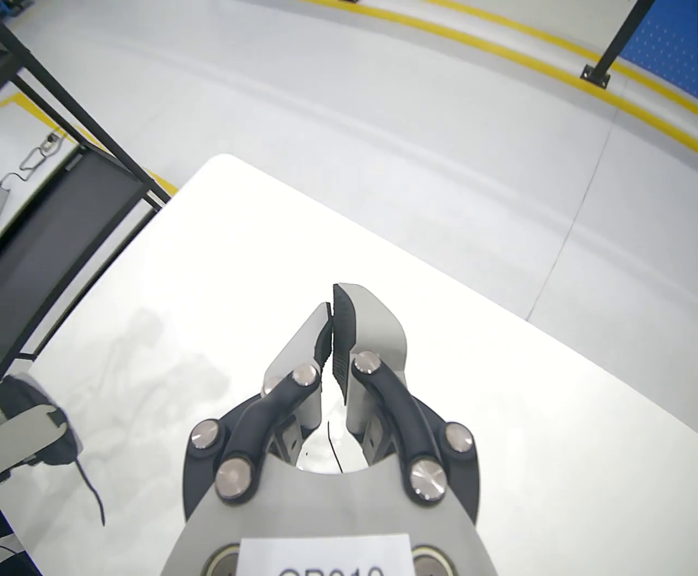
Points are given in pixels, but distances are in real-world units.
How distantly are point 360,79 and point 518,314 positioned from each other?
1.298m

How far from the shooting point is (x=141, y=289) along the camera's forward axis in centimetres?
35.1

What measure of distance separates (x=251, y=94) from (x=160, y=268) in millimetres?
1354

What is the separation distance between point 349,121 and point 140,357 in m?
1.258

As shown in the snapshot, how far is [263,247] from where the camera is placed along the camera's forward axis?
0.357 meters

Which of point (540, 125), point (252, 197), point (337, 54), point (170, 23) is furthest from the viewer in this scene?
point (170, 23)

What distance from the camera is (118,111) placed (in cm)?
136.3

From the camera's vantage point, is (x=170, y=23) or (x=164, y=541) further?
(x=170, y=23)

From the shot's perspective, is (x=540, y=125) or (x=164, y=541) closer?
(x=164, y=541)

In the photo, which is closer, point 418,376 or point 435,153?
point 418,376

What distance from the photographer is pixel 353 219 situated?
1.068 m

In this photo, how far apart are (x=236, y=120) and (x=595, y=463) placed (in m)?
1.609

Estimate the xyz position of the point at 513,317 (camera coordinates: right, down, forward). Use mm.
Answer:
(202, 38, 297)

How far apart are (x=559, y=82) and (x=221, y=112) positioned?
1.693m

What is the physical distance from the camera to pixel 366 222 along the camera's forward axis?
41.68 inches

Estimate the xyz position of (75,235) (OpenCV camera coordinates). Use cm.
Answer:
(-64.4, -12.1, 62.3)

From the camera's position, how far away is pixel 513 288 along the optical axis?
0.925 m

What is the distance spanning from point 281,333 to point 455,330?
20.3 centimetres

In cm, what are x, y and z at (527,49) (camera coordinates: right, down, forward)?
(98.3, -121.9, 123.4)

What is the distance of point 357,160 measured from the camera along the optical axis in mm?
1142

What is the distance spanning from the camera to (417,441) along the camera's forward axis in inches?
2.41

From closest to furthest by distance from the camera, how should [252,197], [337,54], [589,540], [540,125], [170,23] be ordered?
[589,540] < [252,197] < [540,125] < [337,54] < [170,23]

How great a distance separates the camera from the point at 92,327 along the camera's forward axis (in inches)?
13.32
